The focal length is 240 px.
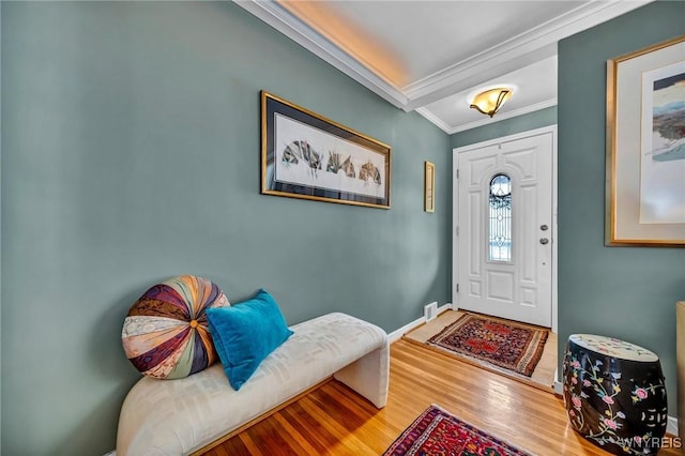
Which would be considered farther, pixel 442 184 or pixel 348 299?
pixel 442 184

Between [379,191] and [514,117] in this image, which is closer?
[379,191]

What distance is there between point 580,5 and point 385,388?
2.76 metres

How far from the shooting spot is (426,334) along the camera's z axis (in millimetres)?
2682

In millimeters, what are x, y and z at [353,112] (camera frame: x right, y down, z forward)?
(100, -1022, 2156)

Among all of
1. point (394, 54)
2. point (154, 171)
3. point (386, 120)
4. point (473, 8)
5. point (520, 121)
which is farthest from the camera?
point (520, 121)

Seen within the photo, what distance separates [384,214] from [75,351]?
2.25 meters

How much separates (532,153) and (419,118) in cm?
141

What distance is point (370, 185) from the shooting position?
2.31 metres

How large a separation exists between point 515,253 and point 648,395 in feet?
6.62

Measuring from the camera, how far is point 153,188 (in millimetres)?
1188

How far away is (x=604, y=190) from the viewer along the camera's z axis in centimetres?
156

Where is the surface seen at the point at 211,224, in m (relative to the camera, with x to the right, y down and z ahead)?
(-0.74, -0.02, 1.37)

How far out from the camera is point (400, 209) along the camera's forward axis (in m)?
2.71

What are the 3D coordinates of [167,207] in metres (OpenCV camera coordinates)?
(-0.88, -0.11, 1.23)

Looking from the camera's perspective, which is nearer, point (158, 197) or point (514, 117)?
point (158, 197)

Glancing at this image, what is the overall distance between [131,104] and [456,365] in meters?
2.80

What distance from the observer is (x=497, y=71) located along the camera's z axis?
6.63 feet

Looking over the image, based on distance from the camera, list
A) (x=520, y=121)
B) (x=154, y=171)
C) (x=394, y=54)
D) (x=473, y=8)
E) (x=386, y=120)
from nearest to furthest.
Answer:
(x=154, y=171) → (x=473, y=8) → (x=394, y=54) → (x=386, y=120) → (x=520, y=121)

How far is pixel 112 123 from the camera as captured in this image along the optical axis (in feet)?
3.57

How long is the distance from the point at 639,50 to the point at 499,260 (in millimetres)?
2282

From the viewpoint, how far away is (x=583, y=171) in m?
1.64

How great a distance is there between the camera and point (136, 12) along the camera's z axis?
3.76ft
